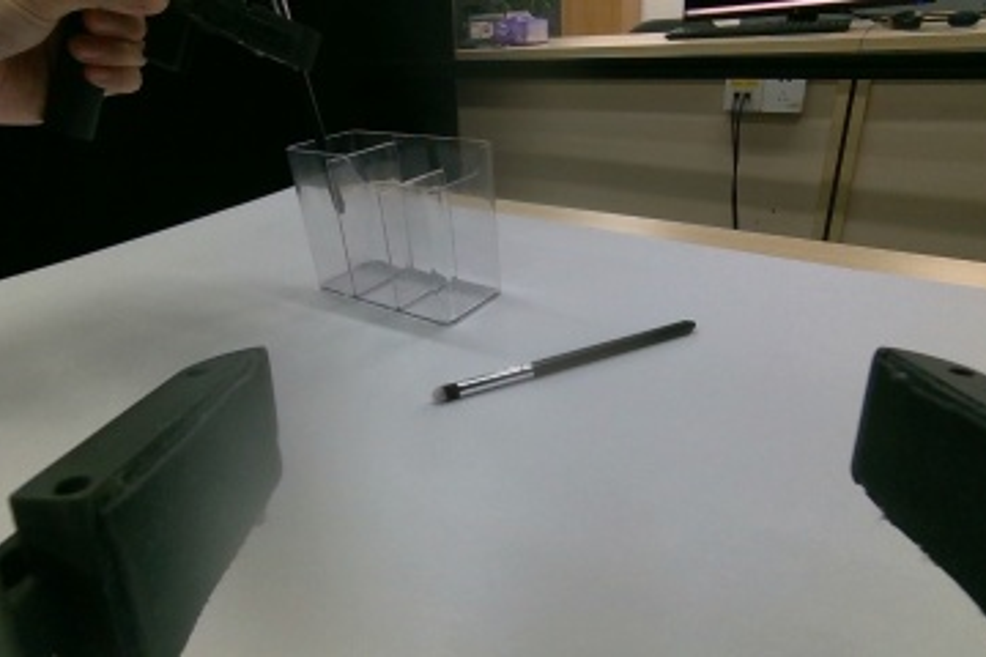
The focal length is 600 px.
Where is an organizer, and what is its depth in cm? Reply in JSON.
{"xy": [398, 195], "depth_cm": 33.6}
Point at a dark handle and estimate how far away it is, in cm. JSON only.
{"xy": [75, 102], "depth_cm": 32.4}
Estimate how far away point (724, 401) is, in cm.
28.0
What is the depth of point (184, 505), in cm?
6.8
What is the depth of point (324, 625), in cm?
19.1
